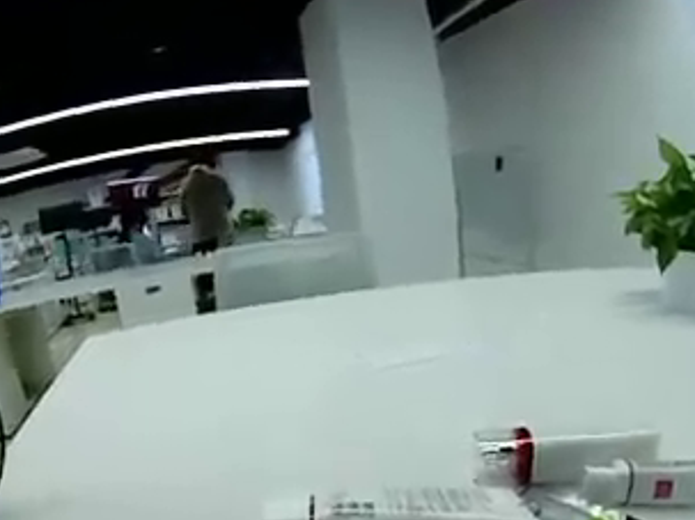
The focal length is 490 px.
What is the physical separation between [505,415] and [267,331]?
553 mm

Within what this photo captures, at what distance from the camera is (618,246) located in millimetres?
2459

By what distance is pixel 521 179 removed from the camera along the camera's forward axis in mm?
3127

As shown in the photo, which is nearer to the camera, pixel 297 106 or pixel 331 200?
pixel 331 200

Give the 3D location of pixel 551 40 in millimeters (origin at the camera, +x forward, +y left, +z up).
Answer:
(2680, -1314, 1463)

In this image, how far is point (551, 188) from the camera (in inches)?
113.97

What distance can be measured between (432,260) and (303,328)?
7.598 feet

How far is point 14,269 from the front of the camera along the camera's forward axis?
450.0 centimetres

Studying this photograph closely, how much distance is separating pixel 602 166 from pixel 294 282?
2089 millimetres

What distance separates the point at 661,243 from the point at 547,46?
7.680ft

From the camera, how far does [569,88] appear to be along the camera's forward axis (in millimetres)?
2617

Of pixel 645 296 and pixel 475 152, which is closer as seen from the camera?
pixel 645 296

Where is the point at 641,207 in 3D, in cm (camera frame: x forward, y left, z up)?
(99.8, -69.3, 16.7)

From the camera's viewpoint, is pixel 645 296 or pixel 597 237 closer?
pixel 645 296

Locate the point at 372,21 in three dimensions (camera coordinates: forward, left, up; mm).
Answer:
(2747, -203, 1490)

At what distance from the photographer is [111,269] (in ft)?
10.804

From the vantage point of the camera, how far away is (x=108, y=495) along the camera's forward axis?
1.133 feet

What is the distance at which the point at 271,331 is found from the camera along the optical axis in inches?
36.02

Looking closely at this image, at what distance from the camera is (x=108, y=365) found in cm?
76.5

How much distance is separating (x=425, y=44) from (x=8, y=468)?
3.090 m

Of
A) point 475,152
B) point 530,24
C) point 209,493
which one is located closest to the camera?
point 209,493

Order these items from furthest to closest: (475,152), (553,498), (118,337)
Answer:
(475,152), (118,337), (553,498)

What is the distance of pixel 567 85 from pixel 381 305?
236.2cm
